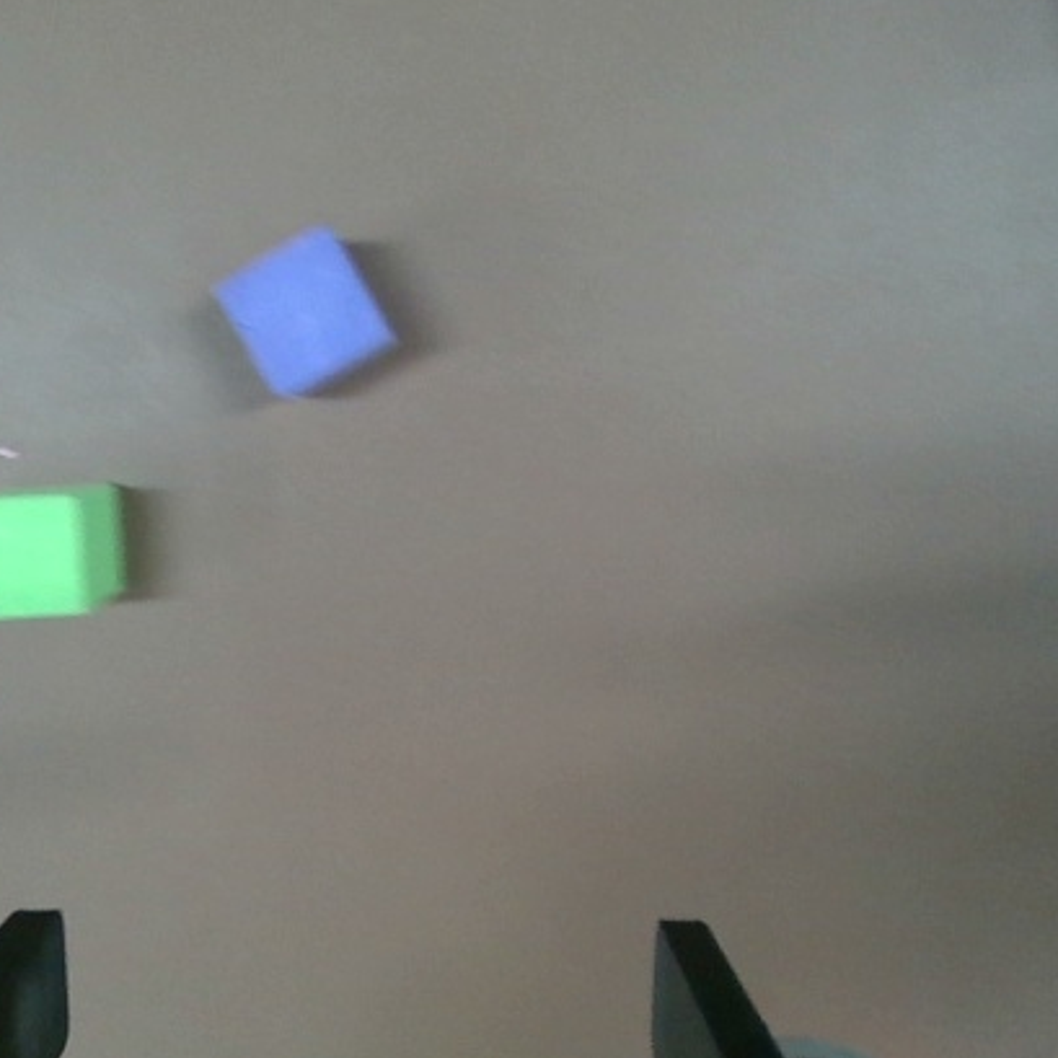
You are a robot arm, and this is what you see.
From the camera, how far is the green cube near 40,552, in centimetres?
Approx. 49.2 centimetres.
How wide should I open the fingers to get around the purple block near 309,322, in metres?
Approx. 0.063 metres.
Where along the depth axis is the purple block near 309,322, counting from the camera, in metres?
Approx. 0.469 metres.
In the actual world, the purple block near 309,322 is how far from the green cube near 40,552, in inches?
Approx. 6.8 inches.
